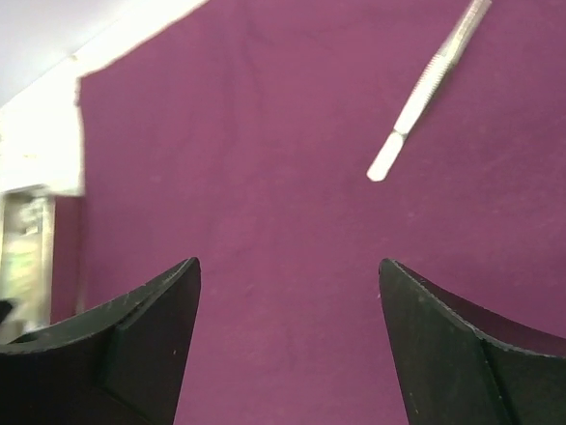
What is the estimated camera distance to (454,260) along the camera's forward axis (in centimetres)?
24.2

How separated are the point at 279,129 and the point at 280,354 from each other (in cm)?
19.0

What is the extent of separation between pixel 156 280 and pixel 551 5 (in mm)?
267

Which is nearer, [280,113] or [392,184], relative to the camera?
[392,184]

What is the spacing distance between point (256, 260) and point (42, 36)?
0.438 metres

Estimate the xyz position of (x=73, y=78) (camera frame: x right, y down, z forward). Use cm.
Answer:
(-29.5, -18.8, 54.2)

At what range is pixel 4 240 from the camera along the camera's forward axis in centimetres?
54.1

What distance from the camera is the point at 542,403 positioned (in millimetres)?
54

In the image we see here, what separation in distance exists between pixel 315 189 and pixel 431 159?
91 millimetres

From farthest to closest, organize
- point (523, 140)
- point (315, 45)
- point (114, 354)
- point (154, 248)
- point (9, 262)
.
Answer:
point (9, 262) > point (154, 248) > point (315, 45) > point (523, 140) > point (114, 354)

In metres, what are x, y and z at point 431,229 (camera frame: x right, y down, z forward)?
(0.099, 0.011, 0.251)

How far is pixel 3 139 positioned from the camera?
0.670 m

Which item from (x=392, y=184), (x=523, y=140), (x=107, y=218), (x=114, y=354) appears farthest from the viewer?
(x=107, y=218)

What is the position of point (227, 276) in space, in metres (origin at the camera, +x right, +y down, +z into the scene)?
(-0.051, 0.059, 0.350)

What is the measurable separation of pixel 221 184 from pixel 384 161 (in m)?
0.159

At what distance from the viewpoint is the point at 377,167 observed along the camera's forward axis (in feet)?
0.908

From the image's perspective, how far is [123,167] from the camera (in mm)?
454

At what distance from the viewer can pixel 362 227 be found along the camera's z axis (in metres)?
0.280

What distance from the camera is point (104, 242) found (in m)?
0.466

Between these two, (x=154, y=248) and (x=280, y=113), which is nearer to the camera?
(x=280, y=113)

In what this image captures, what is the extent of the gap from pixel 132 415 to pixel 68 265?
44.6 centimetres

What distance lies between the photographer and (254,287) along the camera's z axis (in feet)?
1.088

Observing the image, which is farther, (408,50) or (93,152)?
(93,152)
